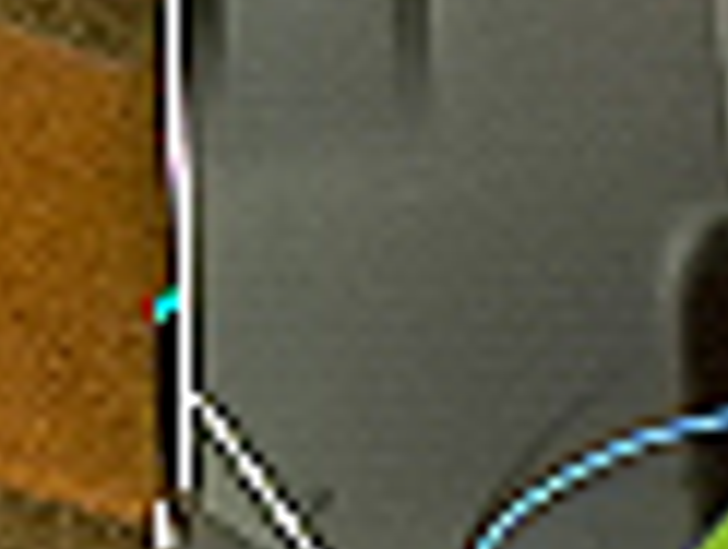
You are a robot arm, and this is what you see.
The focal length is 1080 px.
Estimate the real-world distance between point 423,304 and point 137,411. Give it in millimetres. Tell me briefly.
The direct distance between point 423,304 and point 137,411 works out to 338 mm.
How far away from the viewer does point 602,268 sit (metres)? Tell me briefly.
Measured from the camera, point 602,268 is 0.432 m away.
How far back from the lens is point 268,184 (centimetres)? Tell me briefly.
The distance from the camera to point 268,184 is 42.7 cm.
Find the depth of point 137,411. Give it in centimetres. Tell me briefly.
Point 137,411 is at a depth of 70.4 cm.
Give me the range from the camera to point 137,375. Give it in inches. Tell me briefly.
Point 137,375 appears at a camera distance of 27.8 in.
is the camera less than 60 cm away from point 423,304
Yes.
